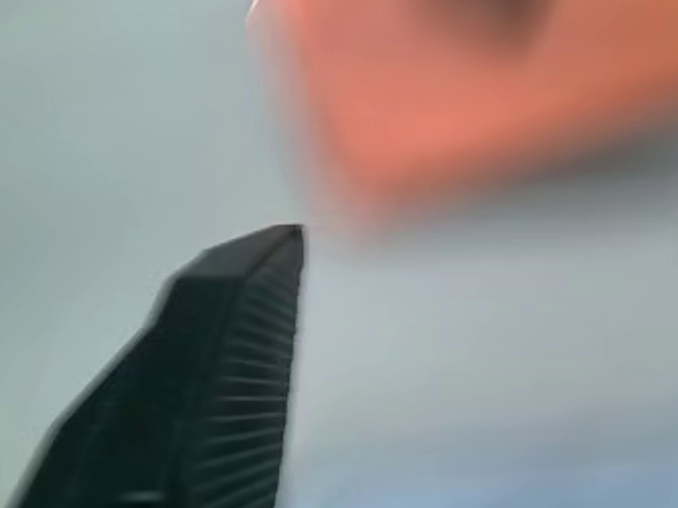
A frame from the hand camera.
Q1. I need the actual distance from the spot at pixel (274, 438) to the spot at pixel (209, 381), not the on-screen one.
A1. 0.7 inches.

Q2. From this vantage point, how far off is the spot at pixel (77, 454)?
A2. 2.6 inches.

Q3. Give the depth of the spot at pixel (191, 341) relative to the camera.
A3. 2.8 inches.

Q4. How far apart, point to point, are the spot at pixel (171, 440) and the spot at pixel (39, 504)?
A4. 0.4 inches.

